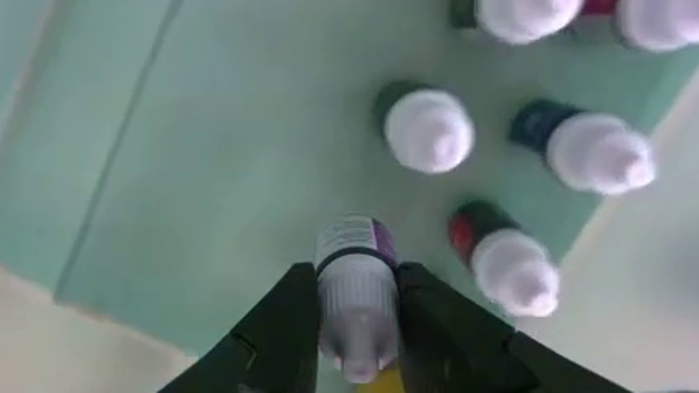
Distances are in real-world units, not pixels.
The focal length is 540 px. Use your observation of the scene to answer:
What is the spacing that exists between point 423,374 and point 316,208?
0.270 ft

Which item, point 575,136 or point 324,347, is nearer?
point 324,347

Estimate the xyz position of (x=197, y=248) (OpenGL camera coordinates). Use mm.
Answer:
(-47, -16, -163)

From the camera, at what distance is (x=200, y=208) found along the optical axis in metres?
0.159

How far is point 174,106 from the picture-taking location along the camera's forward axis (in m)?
0.150

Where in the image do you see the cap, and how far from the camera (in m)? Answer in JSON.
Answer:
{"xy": [359, 301], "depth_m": 0.097}

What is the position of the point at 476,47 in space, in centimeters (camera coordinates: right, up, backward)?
(3.5, 4.2, -15.2)

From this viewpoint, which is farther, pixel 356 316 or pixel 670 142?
pixel 670 142

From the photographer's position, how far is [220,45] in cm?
14.7

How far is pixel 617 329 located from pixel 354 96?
11.7 centimetres

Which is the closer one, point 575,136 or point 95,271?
point 575,136

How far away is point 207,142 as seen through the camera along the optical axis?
154 millimetres

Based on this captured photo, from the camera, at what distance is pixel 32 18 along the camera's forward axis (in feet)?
0.461

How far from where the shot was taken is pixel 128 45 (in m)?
0.145

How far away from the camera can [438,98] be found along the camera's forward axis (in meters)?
0.122

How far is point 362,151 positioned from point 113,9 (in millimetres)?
79

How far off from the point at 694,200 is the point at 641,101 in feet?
0.122

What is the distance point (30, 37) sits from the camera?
14.2cm
